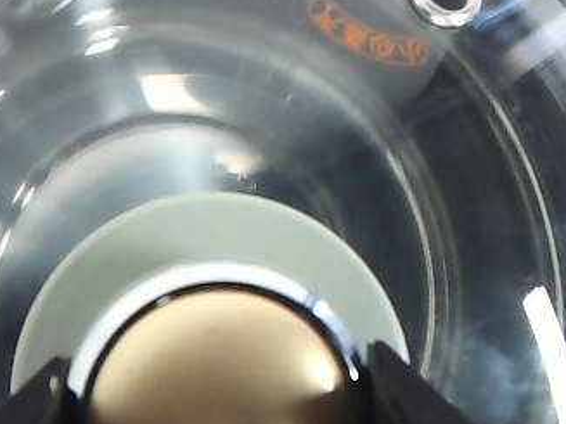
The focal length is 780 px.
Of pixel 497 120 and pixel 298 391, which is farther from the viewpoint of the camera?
pixel 497 120

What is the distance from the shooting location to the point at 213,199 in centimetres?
11.6

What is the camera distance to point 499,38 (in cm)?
19.3

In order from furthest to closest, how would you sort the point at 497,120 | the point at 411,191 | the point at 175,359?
the point at 411,191 → the point at 497,120 → the point at 175,359

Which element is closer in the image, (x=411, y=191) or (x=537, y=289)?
(x=537, y=289)

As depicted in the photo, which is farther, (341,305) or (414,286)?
(414,286)

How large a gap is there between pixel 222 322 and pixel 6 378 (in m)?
0.19

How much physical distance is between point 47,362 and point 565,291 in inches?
5.80

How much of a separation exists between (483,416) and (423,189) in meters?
0.07

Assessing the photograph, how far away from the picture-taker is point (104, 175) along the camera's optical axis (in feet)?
0.89

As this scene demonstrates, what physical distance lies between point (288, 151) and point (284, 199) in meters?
0.02

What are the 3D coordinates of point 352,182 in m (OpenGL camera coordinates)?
(0.024, 0.010, -0.280)

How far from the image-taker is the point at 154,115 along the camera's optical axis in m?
0.27

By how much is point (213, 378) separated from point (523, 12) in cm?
13.3

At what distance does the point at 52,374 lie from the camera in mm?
95

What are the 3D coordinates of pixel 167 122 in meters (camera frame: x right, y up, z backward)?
(-0.041, 0.032, -0.272)

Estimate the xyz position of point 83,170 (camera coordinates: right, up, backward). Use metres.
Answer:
(-0.069, 0.014, -0.269)

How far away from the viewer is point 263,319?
9.4cm

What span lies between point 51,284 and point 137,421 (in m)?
0.03

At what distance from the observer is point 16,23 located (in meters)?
0.20

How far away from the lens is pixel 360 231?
28.5 cm

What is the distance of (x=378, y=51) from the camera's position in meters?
0.21

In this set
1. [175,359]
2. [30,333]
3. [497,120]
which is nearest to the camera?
[175,359]
